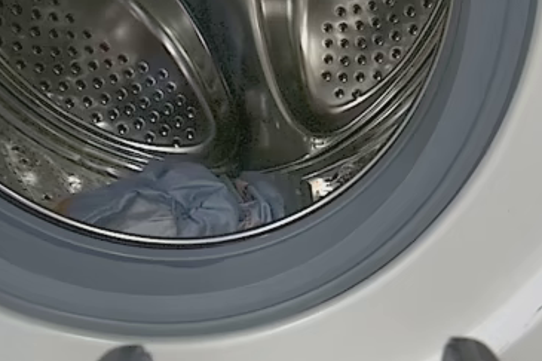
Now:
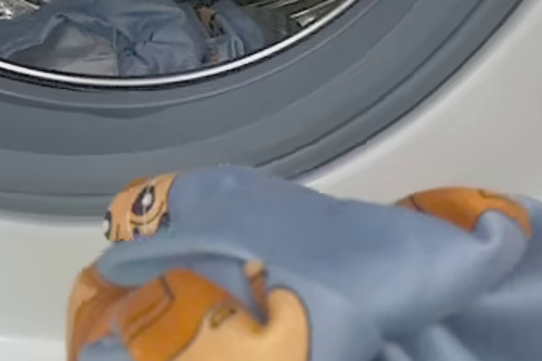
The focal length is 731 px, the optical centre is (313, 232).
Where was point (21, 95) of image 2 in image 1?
[111, 252]
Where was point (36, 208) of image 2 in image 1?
[129, 334]
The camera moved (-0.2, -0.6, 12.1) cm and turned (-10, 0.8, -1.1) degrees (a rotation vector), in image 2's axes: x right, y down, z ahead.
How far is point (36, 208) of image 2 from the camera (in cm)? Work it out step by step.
Match in image 1: (129, 334)
Lens distortion: small
Corrected for the turn = (129, 334) rotated by (10, -0.8, 1.1) degrees = (119, 202)
Shift in x = 119 - 36 = 83 px
Pixels from centre = 119 - 313 = -194 px
Depth = (focal length * move right - pixels from centre * move ahead) / shift = (731 * (-0.2) - (-194) * 12.1) / 83 = (-146.2 - (-2347.4)) / 83 = 2201.2 / 83 = 26.5 cm
